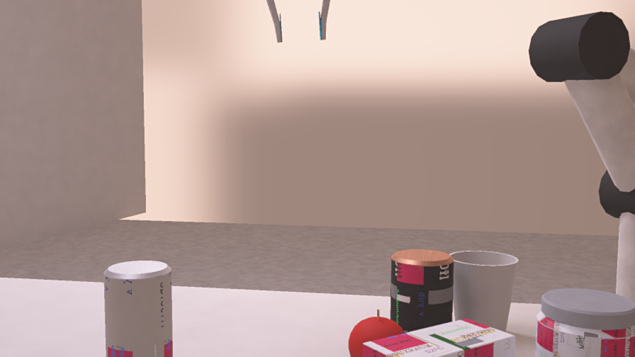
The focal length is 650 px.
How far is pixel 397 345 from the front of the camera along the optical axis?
582 millimetres

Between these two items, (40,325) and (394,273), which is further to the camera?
(40,325)

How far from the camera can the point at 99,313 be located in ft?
2.972

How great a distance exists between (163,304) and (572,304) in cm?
38.3

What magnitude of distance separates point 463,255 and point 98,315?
0.502 metres

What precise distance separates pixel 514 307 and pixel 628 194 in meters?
0.263

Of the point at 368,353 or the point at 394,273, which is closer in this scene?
the point at 368,353

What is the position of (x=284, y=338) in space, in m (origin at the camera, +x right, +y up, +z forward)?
(-0.041, -0.198, 0.807)

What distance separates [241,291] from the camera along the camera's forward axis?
3.351 ft

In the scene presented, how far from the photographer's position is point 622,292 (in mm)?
783

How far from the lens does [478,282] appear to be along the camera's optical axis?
788 mm

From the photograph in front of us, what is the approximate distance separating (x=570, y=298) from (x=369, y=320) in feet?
0.693

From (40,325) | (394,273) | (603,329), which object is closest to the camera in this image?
(603,329)

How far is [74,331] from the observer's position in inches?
32.76

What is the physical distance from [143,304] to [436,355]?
282 millimetres

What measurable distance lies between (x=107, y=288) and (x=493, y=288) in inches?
17.48

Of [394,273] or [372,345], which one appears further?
[394,273]

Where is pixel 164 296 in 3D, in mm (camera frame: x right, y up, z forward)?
(-152, -117, 649)

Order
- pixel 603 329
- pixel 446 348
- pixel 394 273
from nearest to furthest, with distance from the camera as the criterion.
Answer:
pixel 603 329
pixel 446 348
pixel 394 273

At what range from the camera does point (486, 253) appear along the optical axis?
2.823ft

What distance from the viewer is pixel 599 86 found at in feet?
2.325

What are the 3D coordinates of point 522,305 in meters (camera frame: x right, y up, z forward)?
(0.300, -0.186, 0.954)

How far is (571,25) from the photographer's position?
0.692 meters
